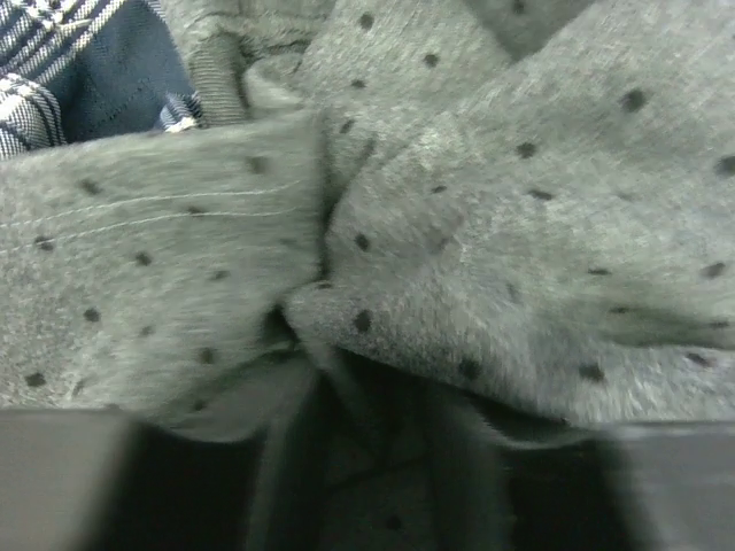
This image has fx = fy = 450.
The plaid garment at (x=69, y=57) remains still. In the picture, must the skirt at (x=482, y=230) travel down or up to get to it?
up
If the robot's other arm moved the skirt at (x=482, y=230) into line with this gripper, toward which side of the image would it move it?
left
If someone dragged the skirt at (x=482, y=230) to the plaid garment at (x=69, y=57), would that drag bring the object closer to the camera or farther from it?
farther
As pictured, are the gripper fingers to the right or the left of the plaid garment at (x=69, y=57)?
right
